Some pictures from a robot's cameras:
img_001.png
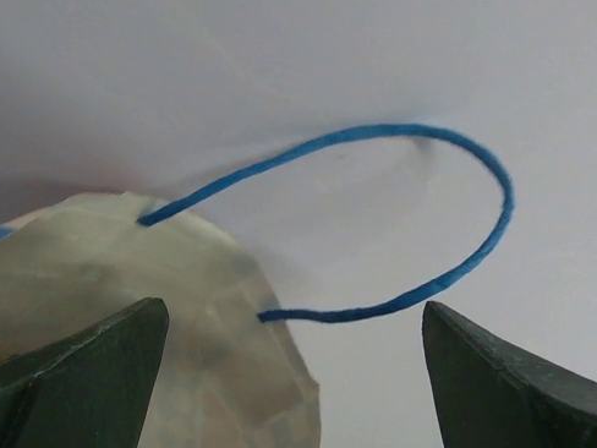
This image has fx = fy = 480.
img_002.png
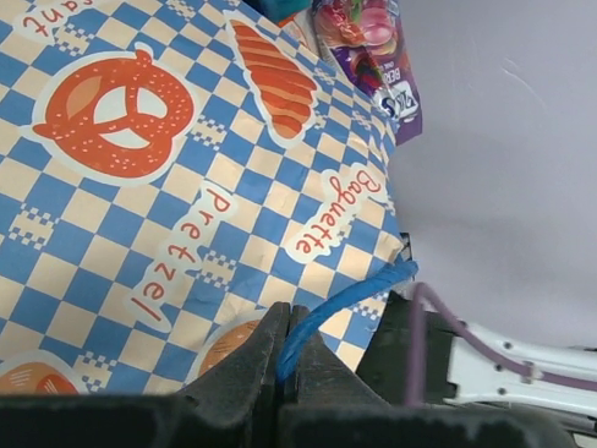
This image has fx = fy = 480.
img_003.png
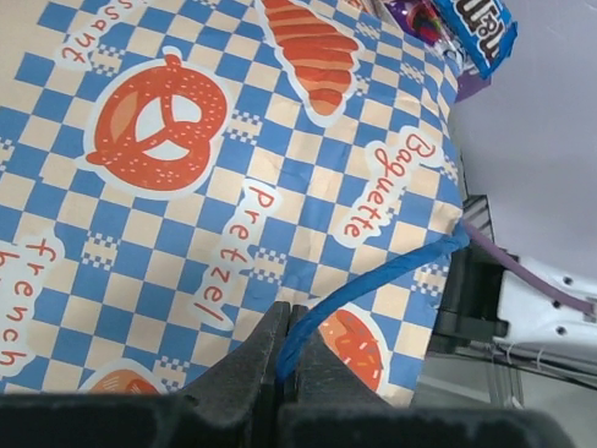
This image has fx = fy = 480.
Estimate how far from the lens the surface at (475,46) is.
Approx. 42 cm

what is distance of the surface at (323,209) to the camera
Approx. 17 cm

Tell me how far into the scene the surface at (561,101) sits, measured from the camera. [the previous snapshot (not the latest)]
Approx. 66 cm

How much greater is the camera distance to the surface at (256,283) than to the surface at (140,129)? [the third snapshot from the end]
Approx. 5 cm

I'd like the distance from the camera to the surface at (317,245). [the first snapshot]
Approx. 20 cm

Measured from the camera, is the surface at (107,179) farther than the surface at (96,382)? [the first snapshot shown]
Yes

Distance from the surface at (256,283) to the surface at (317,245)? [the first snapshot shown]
Approx. 3 cm

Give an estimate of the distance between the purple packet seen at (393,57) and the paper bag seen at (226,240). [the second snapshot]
Approx. 36 cm

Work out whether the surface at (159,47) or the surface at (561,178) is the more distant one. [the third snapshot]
The surface at (561,178)

